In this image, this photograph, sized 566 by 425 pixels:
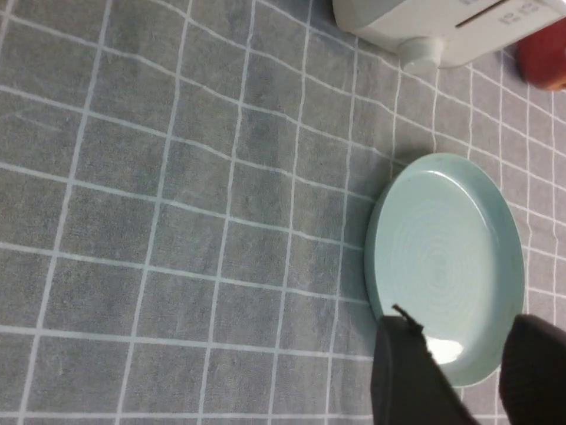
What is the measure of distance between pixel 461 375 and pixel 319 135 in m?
0.234

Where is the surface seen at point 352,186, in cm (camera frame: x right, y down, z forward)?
(5.3, -1.9, 40.6)

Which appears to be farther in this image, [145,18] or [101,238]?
[145,18]

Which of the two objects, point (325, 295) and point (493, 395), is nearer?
point (325, 295)

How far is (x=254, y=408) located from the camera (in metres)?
0.323

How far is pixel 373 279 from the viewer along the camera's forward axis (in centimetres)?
38.0

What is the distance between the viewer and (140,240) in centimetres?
28.8

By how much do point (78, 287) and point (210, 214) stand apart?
89 millimetres

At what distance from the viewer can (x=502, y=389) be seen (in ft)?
0.395

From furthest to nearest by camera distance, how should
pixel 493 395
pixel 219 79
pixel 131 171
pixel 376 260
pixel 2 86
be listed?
1. pixel 493 395
2. pixel 376 260
3. pixel 219 79
4. pixel 131 171
5. pixel 2 86

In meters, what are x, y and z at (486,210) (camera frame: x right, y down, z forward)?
(0.186, -0.002, 0.499)

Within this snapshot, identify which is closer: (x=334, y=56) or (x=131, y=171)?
(x=131, y=171)

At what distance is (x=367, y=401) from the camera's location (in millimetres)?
386

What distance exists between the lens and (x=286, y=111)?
371 millimetres

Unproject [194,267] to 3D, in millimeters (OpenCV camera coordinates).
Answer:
(-52, 32, 308)

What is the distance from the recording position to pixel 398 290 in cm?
40.9

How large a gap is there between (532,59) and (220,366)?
44.3 cm

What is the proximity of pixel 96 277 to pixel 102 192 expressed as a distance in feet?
0.148

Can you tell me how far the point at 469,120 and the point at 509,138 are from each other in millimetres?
74

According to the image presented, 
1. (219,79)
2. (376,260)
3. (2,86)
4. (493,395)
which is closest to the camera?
(2,86)

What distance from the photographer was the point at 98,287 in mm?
270

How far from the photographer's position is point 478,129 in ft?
1.755

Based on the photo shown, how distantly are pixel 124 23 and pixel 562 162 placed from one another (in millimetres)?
546
